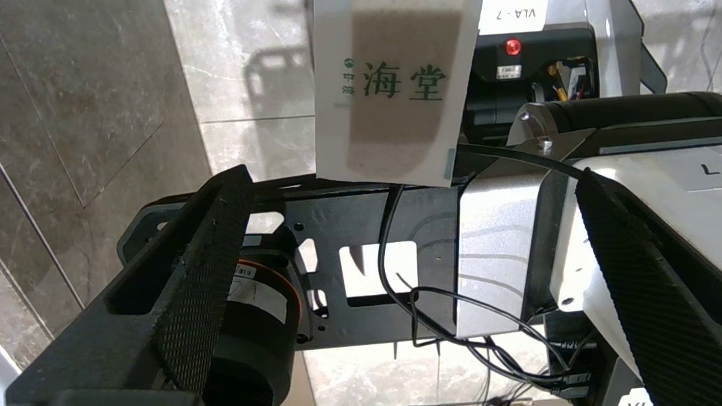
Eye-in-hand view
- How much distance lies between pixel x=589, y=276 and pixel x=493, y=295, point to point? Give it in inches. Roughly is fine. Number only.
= 3
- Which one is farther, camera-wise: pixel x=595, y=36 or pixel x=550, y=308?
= pixel x=595, y=36
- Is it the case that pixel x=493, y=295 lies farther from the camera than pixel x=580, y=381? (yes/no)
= no
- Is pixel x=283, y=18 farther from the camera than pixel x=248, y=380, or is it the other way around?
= pixel x=283, y=18
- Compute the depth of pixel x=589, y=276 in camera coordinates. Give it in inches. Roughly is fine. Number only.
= 13
